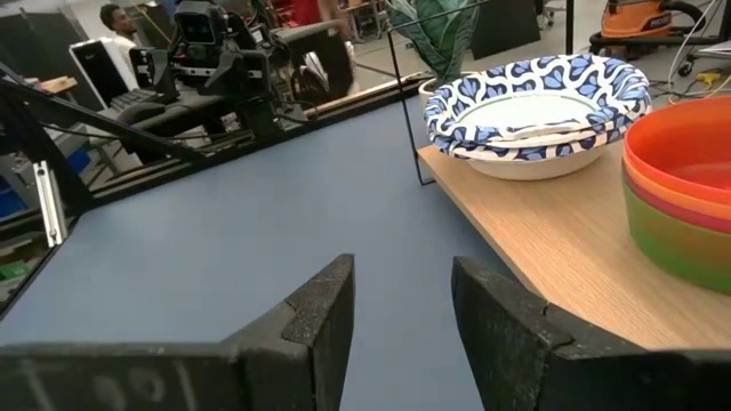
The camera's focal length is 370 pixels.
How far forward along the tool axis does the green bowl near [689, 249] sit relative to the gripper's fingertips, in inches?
2.6 in
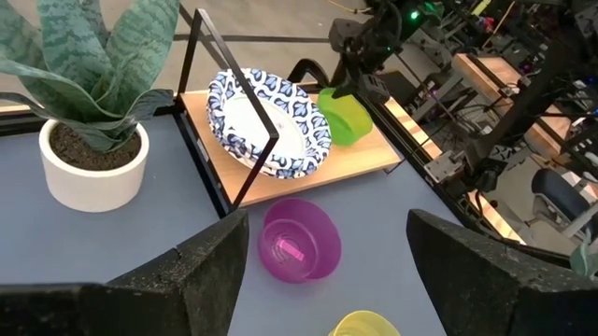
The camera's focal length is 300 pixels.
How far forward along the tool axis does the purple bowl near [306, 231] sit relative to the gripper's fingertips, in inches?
11.9 in
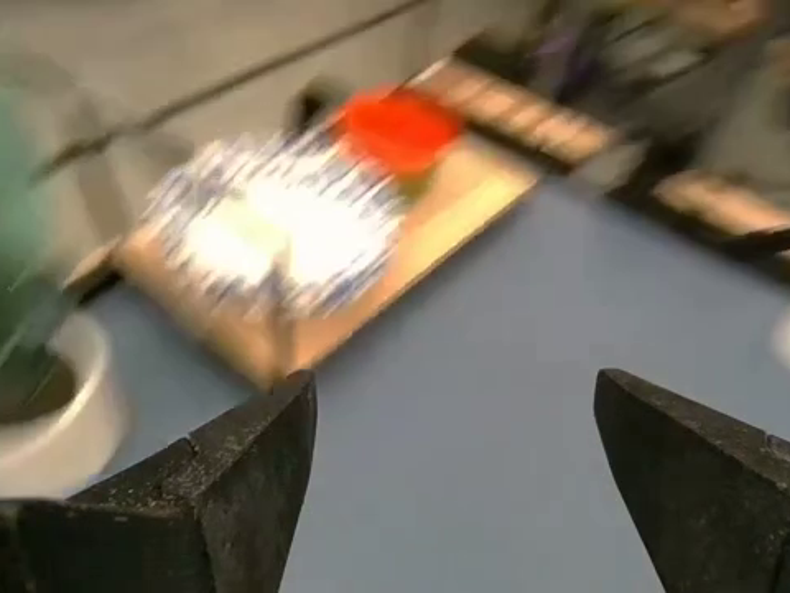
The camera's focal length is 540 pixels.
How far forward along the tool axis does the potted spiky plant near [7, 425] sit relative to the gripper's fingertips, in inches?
6.4 in
